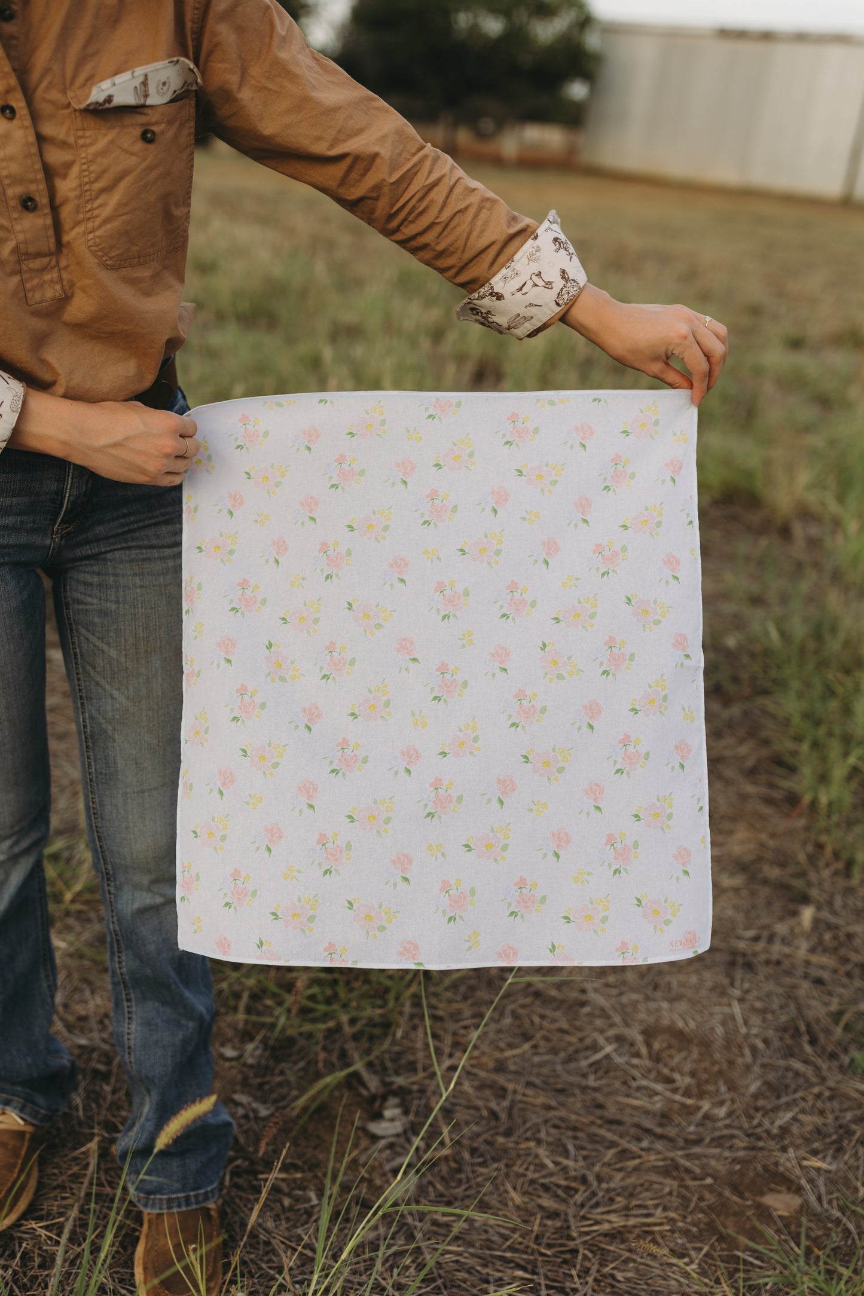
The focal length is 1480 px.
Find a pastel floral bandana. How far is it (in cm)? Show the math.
Location: (442, 683)
Endpoints: (434, 967), (454, 396)
Size in the image = √((454 - 434)² + (967 - 396)²) = 571 px
Actual size ≈ 56.7 cm
Depth = focal length × actual size / size in the image = 1480 × 56.7 / 571 = 147.0 cm
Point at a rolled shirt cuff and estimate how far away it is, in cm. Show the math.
Location: (528, 286)
Endpoints: (484, 326), (571, 245)
Size in the image = √((571 - 484)² + (326 - 245)²) = 119 px
Actual size ≈ 11.7 cm
Depth = focal length × actual size / size in the image = 1480 × 11.7 / 119 = 145.5 cm
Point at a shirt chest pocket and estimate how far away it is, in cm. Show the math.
Location: (136, 180)
Endpoints: (131, 265), (140, 108)
Size in the image = √((140 - 131)² + (265 - 108)²) = 157 px
Actual size ≈ 13.7 cm
Depth = focal length × actual size / size in the image = 1480 × 13.7 / 157 = 129.1 cm
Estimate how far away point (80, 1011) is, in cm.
186.7
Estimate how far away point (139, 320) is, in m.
1.325
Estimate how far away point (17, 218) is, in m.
1.249
